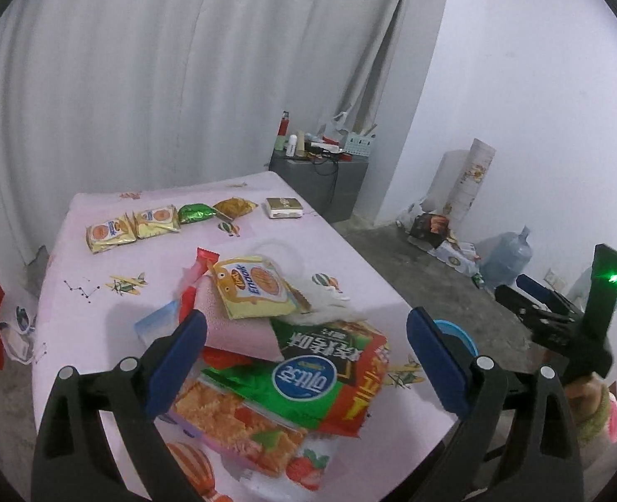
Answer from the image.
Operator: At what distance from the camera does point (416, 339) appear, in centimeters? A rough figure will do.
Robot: 10
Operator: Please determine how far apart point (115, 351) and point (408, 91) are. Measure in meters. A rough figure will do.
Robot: 1.63
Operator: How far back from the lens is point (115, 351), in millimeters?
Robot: 232
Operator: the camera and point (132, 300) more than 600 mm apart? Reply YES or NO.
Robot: NO.
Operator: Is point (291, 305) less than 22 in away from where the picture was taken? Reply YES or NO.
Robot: YES.
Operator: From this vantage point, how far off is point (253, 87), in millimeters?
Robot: 907
